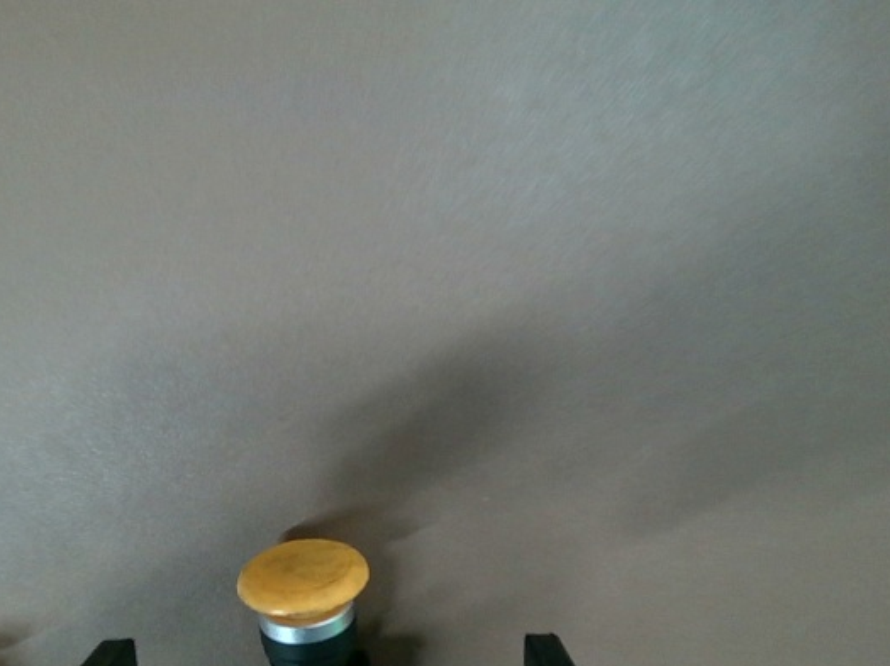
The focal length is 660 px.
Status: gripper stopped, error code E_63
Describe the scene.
A plain greyish surface with soft shadows fills most of the view. Near the bottom, left of centre, is an object with a rounded yellow-orange top, a silver band and a dark body. Two dark gripper tips show at the bottom edge.
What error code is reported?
E_63
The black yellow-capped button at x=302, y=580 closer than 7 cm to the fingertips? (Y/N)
Y
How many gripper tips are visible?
Two gripper tips are visible.
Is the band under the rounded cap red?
No, it's silver.
